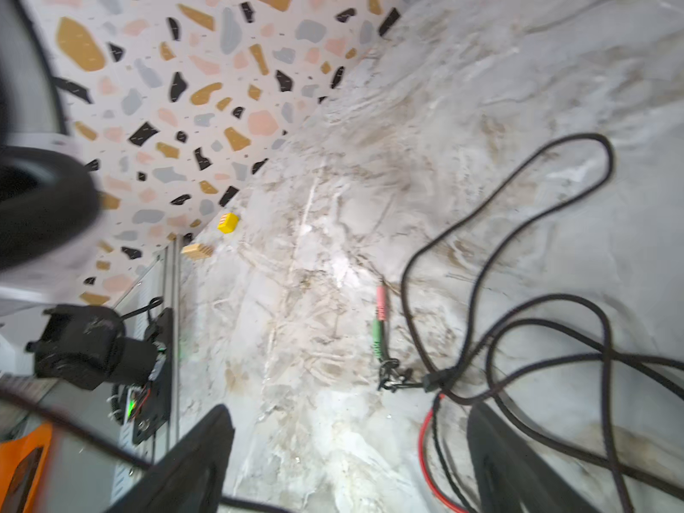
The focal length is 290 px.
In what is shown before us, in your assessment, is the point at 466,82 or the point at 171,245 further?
the point at 171,245

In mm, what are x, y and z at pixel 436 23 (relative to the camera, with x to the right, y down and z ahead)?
(156, -357, 464)

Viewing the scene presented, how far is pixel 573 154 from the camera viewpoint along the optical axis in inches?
9.67

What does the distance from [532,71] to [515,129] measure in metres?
0.079

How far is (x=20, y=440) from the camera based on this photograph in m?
0.629

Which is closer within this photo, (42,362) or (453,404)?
(453,404)

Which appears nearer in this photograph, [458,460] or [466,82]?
[458,460]

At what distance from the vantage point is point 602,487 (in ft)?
0.516

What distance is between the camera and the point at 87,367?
14.94 inches

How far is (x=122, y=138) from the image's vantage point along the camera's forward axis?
0.555 meters

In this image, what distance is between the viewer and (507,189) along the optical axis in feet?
0.875

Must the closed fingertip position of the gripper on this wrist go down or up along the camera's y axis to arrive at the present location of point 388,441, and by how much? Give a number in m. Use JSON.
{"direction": "down", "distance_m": 0.089}

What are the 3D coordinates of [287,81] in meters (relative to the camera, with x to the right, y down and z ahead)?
(-0.112, -0.340, 0.599)

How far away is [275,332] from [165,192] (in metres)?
0.461

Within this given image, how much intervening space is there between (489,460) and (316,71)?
0.681 metres

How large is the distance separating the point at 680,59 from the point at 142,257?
89.9cm

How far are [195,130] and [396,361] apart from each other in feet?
1.918

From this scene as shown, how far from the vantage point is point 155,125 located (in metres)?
0.562

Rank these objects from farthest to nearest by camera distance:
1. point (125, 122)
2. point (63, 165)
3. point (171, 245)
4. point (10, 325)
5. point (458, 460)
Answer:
1. point (171, 245)
2. point (125, 122)
3. point (10, 325)
4. point (458, 460)
5. point (63, 165)

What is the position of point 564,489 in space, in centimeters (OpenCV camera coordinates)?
(4.7, 4.6, 6.0)

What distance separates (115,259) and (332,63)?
638 mm

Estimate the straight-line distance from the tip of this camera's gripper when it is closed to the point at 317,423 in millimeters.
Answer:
206

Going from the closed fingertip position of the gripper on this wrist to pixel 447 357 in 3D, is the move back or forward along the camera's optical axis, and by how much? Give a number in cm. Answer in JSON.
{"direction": "forward", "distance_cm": 13.8}

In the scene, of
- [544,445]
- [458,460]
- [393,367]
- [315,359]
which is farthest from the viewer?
[315,359]

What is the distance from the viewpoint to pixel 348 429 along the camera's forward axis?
0.834ft

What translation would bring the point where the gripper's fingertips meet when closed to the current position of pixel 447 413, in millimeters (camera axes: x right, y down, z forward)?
(78, 62, 122)

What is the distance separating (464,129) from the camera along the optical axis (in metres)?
0.330
